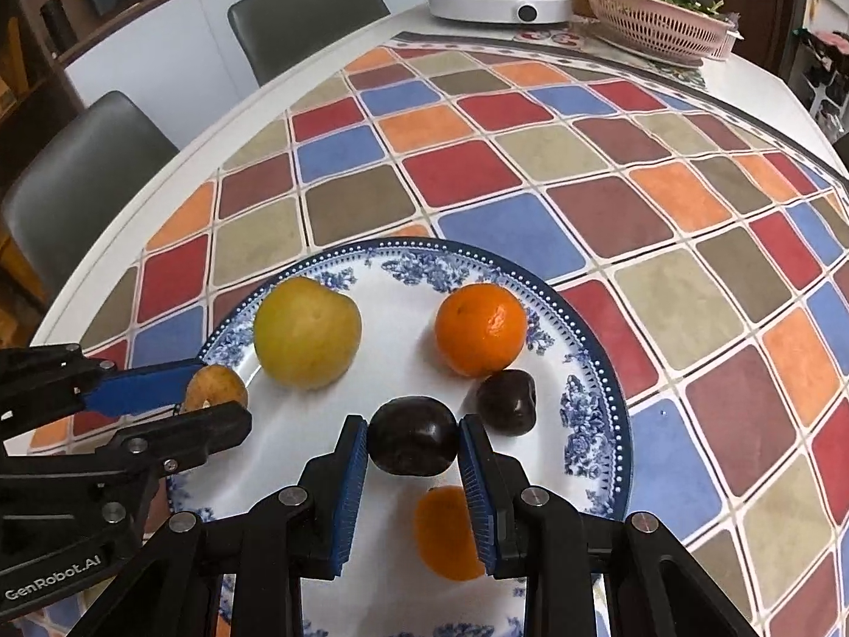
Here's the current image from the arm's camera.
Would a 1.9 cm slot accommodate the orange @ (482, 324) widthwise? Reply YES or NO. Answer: NO
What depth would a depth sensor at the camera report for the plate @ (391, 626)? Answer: 11.2 cm
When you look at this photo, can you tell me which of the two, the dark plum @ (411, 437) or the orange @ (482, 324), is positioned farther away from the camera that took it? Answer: The orange
